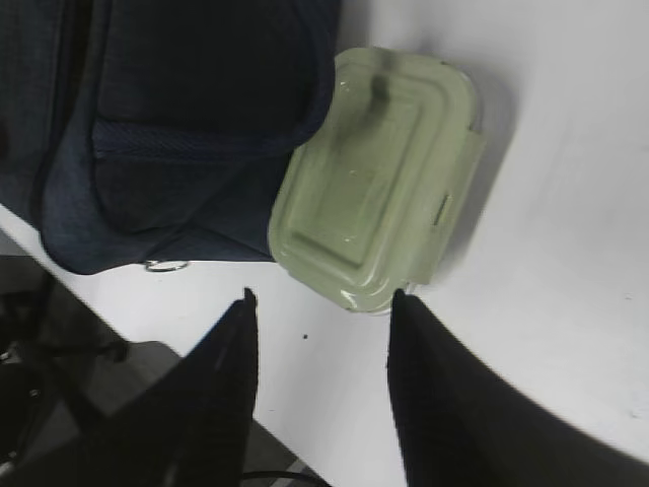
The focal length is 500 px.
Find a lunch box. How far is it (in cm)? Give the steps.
Pixel: (375, 172)
Opposite edges: (331, 300), (426, 56)
Apparent size = √((426 - 331)² + (300 - 56)²) = 262 px
Actual size ≈ 14.5 cm
Depth = focal length · actual size / apparent size = 500 · 14.5 / 262 = 27.7 cm
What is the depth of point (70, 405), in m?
0.498
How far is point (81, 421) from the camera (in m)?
0.498
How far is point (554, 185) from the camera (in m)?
0.279
